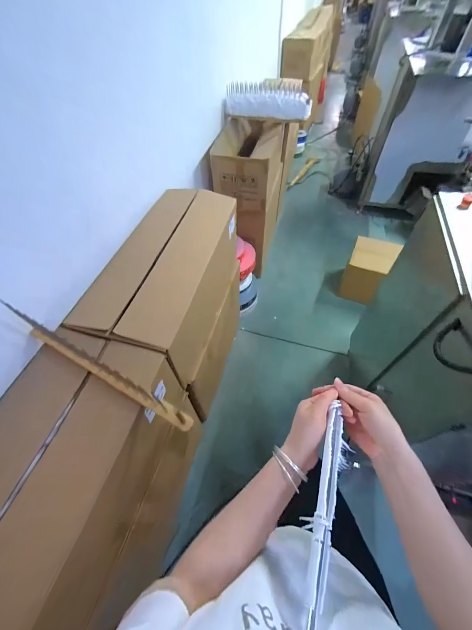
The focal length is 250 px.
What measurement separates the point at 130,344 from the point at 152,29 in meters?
1.320

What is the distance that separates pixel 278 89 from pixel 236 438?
1913mm

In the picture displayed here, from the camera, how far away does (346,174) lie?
2236mm

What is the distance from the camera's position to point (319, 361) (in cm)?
156.9

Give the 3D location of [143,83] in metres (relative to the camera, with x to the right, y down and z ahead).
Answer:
(-0.394, -0.984, 1.081)

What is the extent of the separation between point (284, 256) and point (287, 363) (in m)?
0.973

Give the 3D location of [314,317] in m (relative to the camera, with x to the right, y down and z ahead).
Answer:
(0.525, 0.015, 1.702)

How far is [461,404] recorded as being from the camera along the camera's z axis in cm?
62.0

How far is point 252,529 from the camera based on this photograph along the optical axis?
316mm

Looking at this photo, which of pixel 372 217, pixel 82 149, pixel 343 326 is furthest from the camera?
pixel 372 217

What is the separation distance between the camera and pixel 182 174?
1.395 m

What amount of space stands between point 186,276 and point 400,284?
0.854m

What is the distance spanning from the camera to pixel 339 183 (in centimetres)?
231.0

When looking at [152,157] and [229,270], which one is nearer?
[229,270]

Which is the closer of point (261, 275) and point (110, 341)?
point (110, 341)

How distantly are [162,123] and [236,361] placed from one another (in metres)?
1.270

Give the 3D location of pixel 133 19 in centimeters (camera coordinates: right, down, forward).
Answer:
(-39.5, -113.1, 97.4)

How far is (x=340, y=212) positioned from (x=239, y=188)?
52.73 inches

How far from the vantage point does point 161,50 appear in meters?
1.112

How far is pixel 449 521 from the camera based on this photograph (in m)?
0.293

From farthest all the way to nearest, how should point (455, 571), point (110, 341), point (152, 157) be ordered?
point (152, 157)
point (110, 341)
point (455, 571)

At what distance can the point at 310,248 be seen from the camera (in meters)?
2.150

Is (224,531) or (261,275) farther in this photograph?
(261,275)
